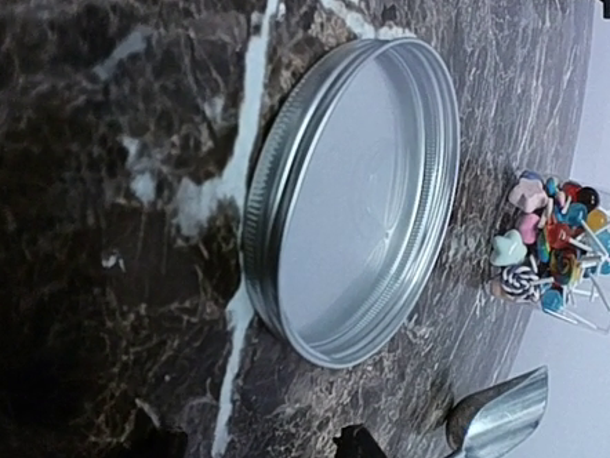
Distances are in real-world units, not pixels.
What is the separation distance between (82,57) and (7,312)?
3.9 cm

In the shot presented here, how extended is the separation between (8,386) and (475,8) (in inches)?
7.53

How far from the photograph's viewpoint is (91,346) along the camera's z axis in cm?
7.2

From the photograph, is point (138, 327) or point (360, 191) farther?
point (360, 191)

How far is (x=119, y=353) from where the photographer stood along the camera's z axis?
7.7 cm

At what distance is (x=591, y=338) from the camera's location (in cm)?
56.9

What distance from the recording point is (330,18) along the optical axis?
98 millimetres

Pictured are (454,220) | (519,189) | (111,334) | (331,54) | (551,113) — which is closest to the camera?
(111,334)

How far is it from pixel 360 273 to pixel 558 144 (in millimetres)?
377

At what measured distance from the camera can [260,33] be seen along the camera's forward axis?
0.083 metres

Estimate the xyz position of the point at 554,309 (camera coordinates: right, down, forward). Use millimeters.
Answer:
(152, 50, 259)

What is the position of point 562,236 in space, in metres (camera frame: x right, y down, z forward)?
(0.145, 0.005, 0.240)

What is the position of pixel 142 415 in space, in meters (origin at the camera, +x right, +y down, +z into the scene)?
(-0.032, 0.038, 0.086)

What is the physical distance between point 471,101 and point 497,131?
0.052 metres

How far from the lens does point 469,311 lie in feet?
0.892

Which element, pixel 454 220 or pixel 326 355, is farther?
pixel 454 220

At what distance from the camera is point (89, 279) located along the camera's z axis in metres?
0.069

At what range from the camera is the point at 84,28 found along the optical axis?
0.057 m

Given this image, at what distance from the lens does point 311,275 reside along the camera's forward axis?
11.9 centimetres

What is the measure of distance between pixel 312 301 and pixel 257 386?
2.6 cm

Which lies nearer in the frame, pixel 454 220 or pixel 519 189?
pixel 454 220

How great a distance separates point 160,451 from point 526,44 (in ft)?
0.886

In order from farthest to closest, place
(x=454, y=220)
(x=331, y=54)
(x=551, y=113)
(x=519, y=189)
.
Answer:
1. (x=551, y=113)
2. (x=519, y=189)
3. (x=454, y=220)
4. (x=331, y=54)
